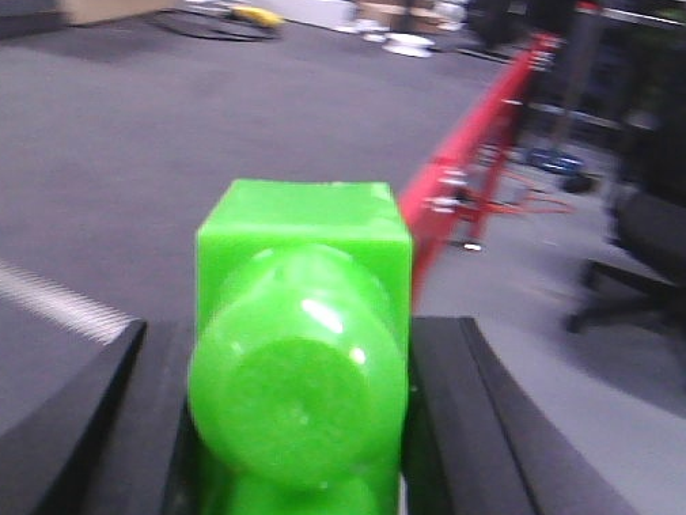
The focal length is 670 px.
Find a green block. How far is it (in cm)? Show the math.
Pixel: (295, 271)
Opposite edges: (192, 352), (408, 358)
Size in pixels = sqrt((408 - 192)^2 + (358 - 352)^2) = 216 px
Physical size ≈ 3.0 cm
Depth = focal length * physical size / size in pixels = 670 * 3.0 / 216 = 9.3 cm
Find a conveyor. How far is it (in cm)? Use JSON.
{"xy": [76, 148], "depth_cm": 92.9}
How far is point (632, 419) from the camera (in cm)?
181.4
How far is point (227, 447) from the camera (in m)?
0.086
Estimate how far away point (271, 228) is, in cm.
10.0
